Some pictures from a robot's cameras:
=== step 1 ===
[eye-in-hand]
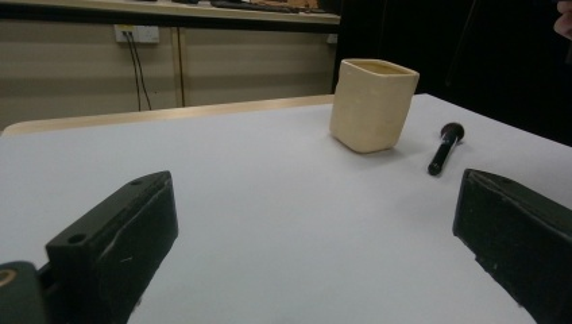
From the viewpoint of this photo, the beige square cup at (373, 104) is 354 millimeters away.
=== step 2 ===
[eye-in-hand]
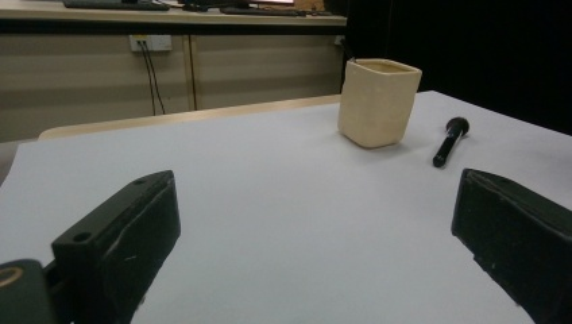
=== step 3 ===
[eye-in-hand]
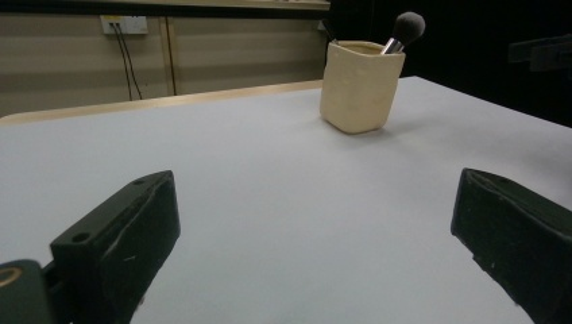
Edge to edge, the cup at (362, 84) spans 98 millimeters.
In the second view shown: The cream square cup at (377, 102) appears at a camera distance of 376 millimeters.
